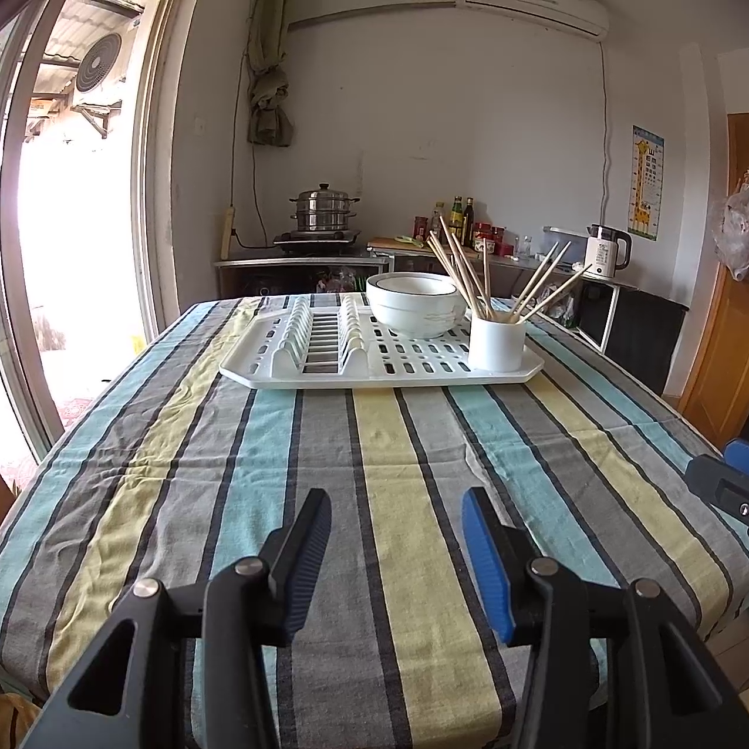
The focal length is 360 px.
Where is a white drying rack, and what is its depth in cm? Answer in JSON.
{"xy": [358, 351], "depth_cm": 37.8}
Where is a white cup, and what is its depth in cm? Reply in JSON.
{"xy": [495, 346], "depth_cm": 40.1}
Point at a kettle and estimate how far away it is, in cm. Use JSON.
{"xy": [603, 263], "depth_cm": 126.2}
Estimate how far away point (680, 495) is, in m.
0.248
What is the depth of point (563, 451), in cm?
30.3
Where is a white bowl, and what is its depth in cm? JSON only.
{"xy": [421, 306], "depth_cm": 45.1}
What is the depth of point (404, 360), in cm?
44.0
